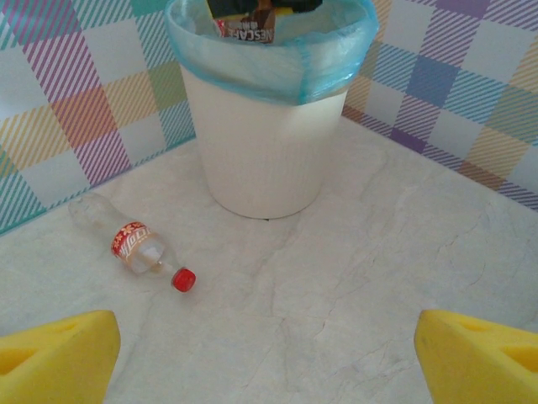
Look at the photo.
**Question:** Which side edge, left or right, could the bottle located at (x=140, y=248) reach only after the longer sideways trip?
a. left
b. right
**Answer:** b

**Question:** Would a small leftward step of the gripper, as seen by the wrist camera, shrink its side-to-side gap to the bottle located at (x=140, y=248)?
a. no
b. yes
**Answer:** b

